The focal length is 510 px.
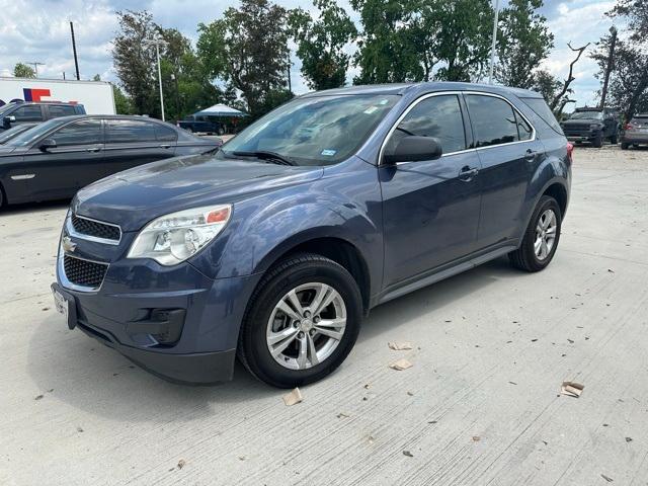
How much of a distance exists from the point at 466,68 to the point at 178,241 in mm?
34909

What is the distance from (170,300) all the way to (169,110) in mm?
56068

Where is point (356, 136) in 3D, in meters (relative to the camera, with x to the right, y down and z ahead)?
(0.22, -0.70, 3.34)

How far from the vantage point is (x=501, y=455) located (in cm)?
240

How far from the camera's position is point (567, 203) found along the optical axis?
5246mm

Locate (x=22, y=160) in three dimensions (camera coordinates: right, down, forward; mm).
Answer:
(-4554, -1248, 7648)

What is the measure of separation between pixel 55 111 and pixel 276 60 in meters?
39.2

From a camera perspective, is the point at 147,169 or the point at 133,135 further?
the point at 133,135

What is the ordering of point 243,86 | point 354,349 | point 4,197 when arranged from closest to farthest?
point 354,349, point 4,197, point 243,86

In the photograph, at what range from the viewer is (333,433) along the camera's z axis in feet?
8.41

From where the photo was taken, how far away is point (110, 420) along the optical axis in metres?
2.66

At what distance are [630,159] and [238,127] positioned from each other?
36.3 meters

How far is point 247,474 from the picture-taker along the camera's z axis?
7.47 ft

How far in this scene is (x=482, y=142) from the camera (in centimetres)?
412

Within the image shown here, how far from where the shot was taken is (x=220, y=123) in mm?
49781

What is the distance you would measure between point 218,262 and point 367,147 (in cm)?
131

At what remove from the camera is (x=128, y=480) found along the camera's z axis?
2238 millimetres

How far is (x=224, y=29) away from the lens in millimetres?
50188

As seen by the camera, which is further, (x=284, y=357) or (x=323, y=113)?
(x=323, y=113)

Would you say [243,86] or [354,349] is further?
[243,86]

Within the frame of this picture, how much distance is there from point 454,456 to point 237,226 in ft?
5.01

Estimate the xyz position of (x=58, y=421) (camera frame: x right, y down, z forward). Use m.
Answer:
(-1.39, 0.93, 2.64)

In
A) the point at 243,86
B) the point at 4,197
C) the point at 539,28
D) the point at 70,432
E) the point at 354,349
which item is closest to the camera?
the point at 70,432
